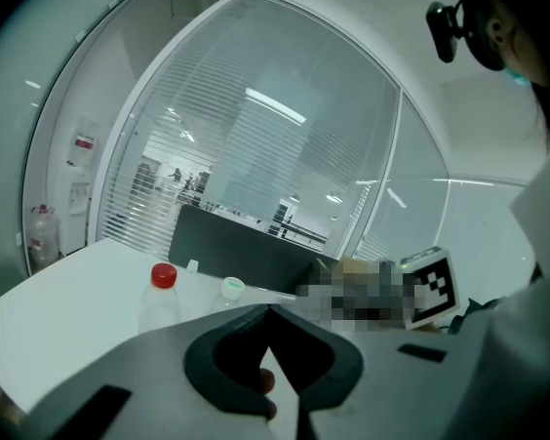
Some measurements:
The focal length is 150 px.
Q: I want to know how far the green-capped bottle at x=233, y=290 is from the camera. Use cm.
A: It's about 17.9 centimetres away.
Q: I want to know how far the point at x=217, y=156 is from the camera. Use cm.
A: It's about 54.2 centimetres away.
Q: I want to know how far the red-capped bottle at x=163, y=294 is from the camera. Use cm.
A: It's about 13.7 centimetres away.
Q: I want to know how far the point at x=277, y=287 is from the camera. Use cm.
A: It's about 63.6 centimetres away.
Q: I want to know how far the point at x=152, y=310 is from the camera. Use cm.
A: It's about 12.8 centimetres away.
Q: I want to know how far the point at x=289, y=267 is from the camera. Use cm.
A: It's about 63.4 centimetres away.
